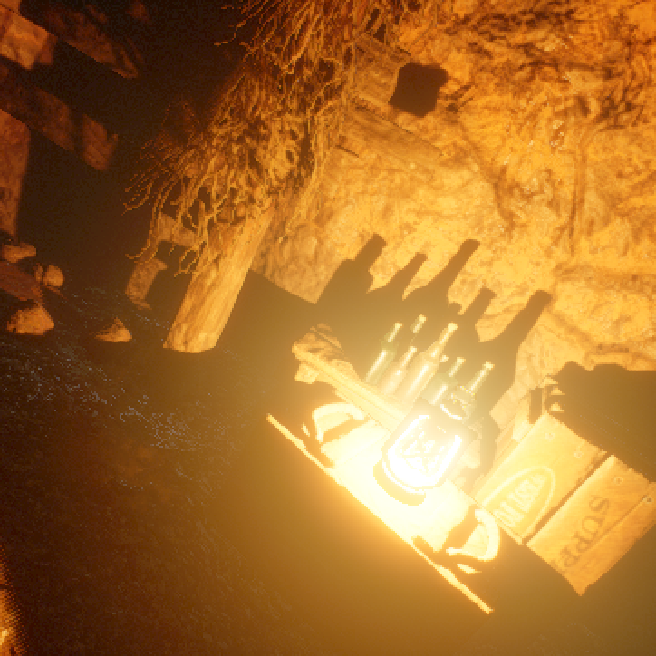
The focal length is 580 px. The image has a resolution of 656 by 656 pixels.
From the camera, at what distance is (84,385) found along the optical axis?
278cm

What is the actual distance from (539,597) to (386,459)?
1.03 metres

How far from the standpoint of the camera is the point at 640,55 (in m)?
2.69

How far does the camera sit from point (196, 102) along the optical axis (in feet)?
8.78

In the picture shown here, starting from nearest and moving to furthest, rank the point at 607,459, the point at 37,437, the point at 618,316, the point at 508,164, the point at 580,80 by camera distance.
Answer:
the point at 37,437 < the point at 607,459 < the point at 580,80 < the point at 508,164 < the point at 618,316

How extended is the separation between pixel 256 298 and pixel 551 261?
5.90 ft

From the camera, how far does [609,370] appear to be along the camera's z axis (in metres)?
3.25

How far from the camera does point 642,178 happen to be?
2.96 metres

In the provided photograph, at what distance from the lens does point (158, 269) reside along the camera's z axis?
3938mm

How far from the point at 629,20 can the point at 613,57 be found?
0.46 feet

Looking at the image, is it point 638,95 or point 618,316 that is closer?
point 638,95

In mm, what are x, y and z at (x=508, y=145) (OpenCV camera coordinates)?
(852, -870, 2933)

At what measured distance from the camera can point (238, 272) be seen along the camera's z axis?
3036 millimetres

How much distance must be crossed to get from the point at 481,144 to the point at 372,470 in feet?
5.51

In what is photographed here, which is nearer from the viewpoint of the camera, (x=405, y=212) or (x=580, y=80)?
(x=580, y=80)

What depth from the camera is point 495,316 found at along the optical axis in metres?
3.49

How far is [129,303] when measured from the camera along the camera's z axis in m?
3.88

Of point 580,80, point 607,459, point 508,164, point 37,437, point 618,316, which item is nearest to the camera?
point 37,437

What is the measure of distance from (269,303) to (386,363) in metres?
1.20

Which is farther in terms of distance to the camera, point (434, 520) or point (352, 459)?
point (352, 459)

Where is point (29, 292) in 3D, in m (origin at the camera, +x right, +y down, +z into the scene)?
(-1.79, -0.21, 3.32)

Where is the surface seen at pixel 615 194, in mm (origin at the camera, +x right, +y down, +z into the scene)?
(1386, -642, 3015)

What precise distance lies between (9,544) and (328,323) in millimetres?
2063
